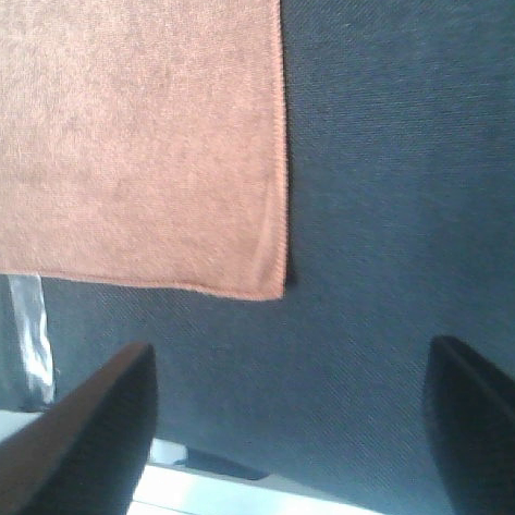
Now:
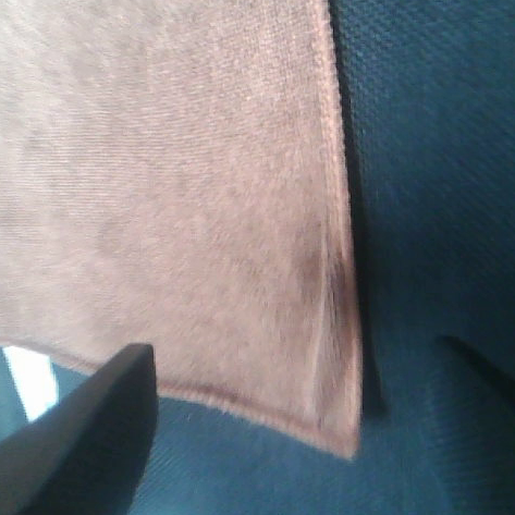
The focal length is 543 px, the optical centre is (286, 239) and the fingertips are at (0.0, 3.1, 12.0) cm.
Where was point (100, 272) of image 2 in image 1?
[112, 213]
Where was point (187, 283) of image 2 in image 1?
[178, 217]
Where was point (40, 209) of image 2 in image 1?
[68, 170]
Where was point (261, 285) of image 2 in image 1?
[228, 215]
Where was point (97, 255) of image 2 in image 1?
[111, 201]
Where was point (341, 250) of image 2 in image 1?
[280, 190]
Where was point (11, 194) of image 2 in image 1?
[44, 160]
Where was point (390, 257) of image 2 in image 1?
[306, 192]
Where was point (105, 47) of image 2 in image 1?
[140, 71]
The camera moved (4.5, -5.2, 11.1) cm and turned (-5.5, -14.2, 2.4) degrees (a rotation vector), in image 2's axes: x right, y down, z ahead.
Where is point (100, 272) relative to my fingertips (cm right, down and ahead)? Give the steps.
Match in image 1: (112, 213)
Lens distortion: small
Corrected for the turn = (112, 213) rotated by (5.5, 14.2, -2.4) degrees = (249, 167)
Disparity in x = 249 - 100 = 149 px
Pixels from centre = 249 - 286 = -37 px
Depth = (focal length * move right - pixels from centre * move ahead) / disparity = (543 * 4.5 - (-37) * 11.1) / 149 = (2443.5 - (-410.7)) / 149 = 2854.2 / 149 = 19.2 cm
Right of the camera = (x - centre x) * depth / focal length = (100 - 286) * 19.2 / 543 = -6.6 cm
Down from the camera = (y - centre y) * depth / focal length = (272 - 239) * 19.2 / 543 = 1.2 cm
From the fingertips = (right, down, depth) - fingertips = (-6.6, 1.2, 19.2) - (0.0, 3.1, 12.0) = (-6.6, -1.9, 7.2) cm
Is that point where the fingertips would close? no
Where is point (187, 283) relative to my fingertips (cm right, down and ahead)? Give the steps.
Match in image 1: (178, 217)
Lens distortion: small
Corrected for the turn = (178, 217) rotated by (5.5, 14.2, -2.4) degrees = (312, 167)
Disparity in x = 312 - 187 = 125 px
Pixels from centre = 312 - 286 = 26 px
Depth = (focal length * move right - pixels from centre * move ahead) / disparity = (543 * 4.5 - 26 * 11.1) / 125 = (2443.5 - 288.6) / 125 = 2154.9 / 125 = 17.2 cm
Right of the camera = (x - centre x) * depth / focal length = (187 - 286) * 17.2 / 543 = -3.1 cm
Down from the camera = (y - centre y) * depth / focal length = (283 - 239) * 17.2 / 543 = 1.4 cm
From the fingertips = (right, down, depth) - fingertips = (-3.1, 1.4, 17.2) - (0.0, 3.1, 12.0) = (-3.1, -1.7, 5.2) cm
Is that point where the fingertips would close? no
